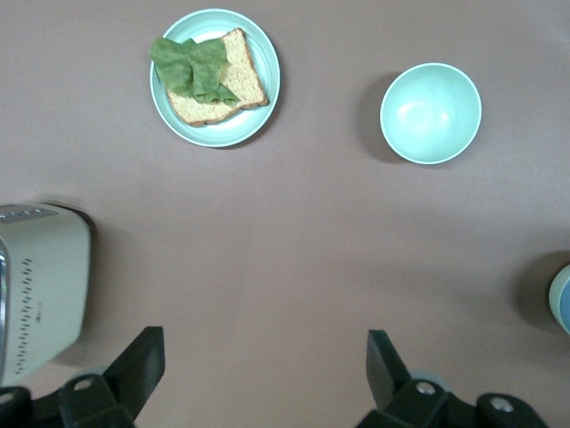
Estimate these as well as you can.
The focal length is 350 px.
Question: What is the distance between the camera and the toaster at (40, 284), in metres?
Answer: 0.474

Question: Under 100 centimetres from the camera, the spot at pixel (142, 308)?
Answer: Yep.

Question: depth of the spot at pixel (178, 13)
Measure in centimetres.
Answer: 53.0

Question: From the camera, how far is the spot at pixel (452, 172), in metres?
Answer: 0.529

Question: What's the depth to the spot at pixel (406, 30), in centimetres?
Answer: 50.7

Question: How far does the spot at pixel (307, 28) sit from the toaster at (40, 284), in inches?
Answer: 21.0

